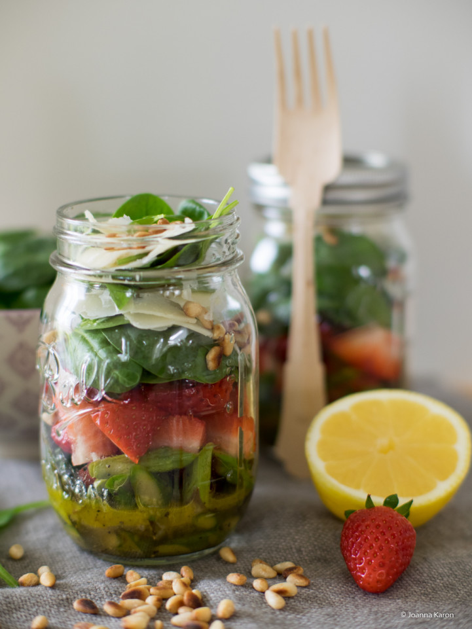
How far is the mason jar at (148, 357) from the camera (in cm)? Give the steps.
Endpoints: (148, 194), (148, 563)
Real span ~ 11.5 cm
Span in pixels = 563 - 194 = 369 px
Focal length ~ 1260 px
Distance from the camera = focal length * real span / span in pixels = 1260 * 11.5 / 369 = 39.3 cm
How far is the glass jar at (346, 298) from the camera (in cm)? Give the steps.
Endpoints: (260, 161), (273, 442)
Real span ~ 10.8 cm
Span in pixels = sqrt((273 - 260)**2 + (442 - 161)**2) = 281 px
Distance from the camera = focal length * real span / span in pixels = 1260 * 10.8 / 281 = 48.4 cm
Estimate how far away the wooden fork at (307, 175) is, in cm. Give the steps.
Endpoints: (307, 30), (307, 474)
Real span ~ 16.5 cm
Span in pixels = 474 - 30 = 444 px
Distance from the camera = focal length * real span / span in pixels = 1260 * 16.5 / 444 = 46.8 cm
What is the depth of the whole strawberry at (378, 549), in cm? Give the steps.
Endpoints: (369, 494), (369, 592)
Real span ~ 3.0 cm
Span in pixels = 592 - 494 = 98 px
Distance from the camera = focal length * real span / span in pixels = 1260 * 3.0 / 98 = 38.6 cm
